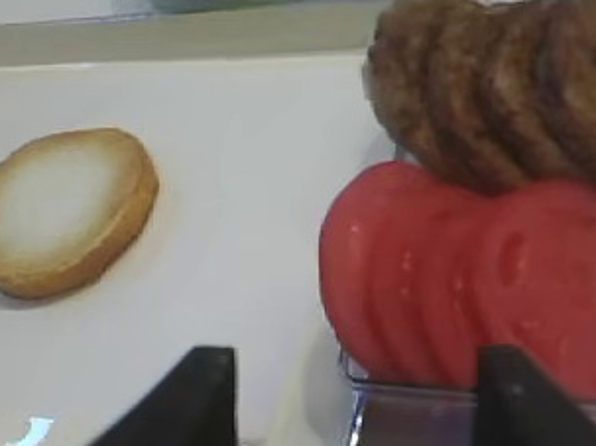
<question>How far away from the viewer does the spot at pixel (475,315) sit? Tell me briefly.</question>
<answer>Somewhere near 0.322m.</answer>
<question>How much distance separates the camera from the spot at pixel (209,32)? Answer in a sentence.</question>
<answer>I'd estimate 0.519m.</answer>
<question>From this vantage point, how far off is the spot at pixel (97,20)? Tell me briefly.</question>
<answer>Roughly 0.542m.</answer>
<question>Please tell me whether the spot at pixel (396,30) or the spot at pixel (284,213) is farther from the camera. Answer in a sentence.</question>
<answer>I think the spot at pixel (284,213).</answer>
<question>need distance the spot at pixel (386,295) to the spot at pixel (209,32)
Answer in a sentence.</question>
<answer>The distance is about 0.241m.</answer>
